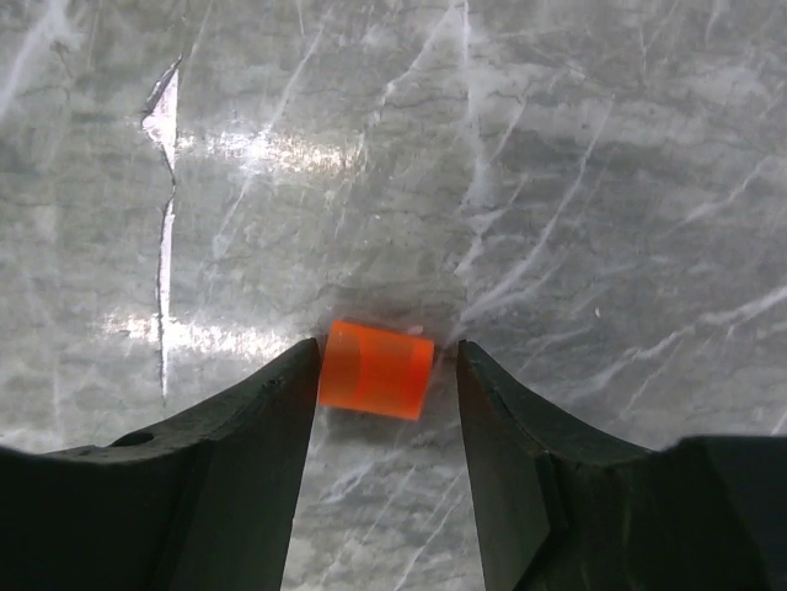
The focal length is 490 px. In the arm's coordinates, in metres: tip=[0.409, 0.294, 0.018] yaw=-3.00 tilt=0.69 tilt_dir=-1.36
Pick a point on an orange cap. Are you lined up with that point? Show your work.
Orange cap: pixel (375, 369)
Going straight down, the gripper lands at: (385, 353)
Error right in the picture ≈ -0.002 m
Error up in the picture ≈ -0.002 m
Picture right, in the arm's axes = (cos(yaw), sin(yaw)) = (cos(-3.00), sin(-3.00)) = (-0.990, -0.141)
Picture up, in the arm's axes = (-sin(yaw), cos(yaw)) = (0.141, -0.990)
Move = error right · picture right + error up · picture up = -0.002 · (-0.990, -0.141) + (-0.002) · (0.141, -0.990) = (0.002, 0.002) m
Goal = tip + move = (0.409, 0.294) + (0.002, 0.002) = (0.411, 0.296) m
Length of the move = √(0.002² + 0.002²) = 0.003 m
Lined up (within 0.02 m)? 0.003 < 0.02, so yes
